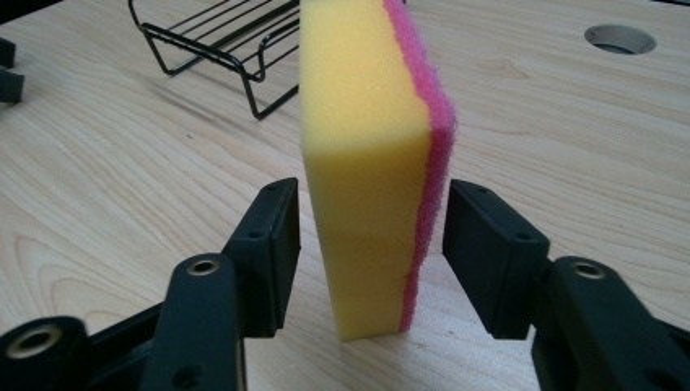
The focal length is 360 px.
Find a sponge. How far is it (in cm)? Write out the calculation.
Position in the image: (371, 175)
Opposite edges: (307, 171), (447, 163)
Apparent size = sqrt((447 - 307)^2 + (171 - 163)^2) = 140 px
Real size ≈ 3.1 cm
Distance = focal length * real size / apparent size = 360 * 3.1 / 140 = 8.0 cm
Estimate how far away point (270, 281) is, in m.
0.076
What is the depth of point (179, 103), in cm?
26.6
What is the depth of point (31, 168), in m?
0.230
